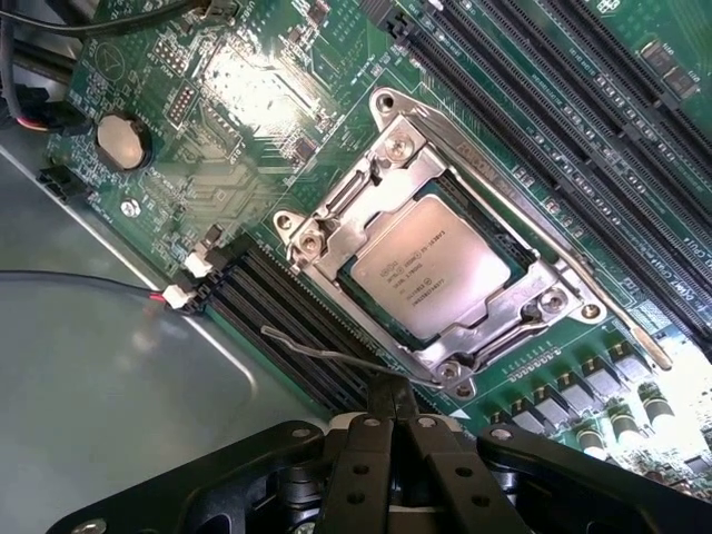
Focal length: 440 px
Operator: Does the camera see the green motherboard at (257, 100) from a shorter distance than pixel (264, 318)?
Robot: yep
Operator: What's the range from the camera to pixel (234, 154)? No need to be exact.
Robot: 16 centimetres
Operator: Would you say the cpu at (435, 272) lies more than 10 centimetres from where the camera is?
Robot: yep
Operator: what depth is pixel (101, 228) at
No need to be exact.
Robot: 19 centimetres
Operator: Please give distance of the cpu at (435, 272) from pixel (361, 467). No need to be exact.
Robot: 7 centimetres
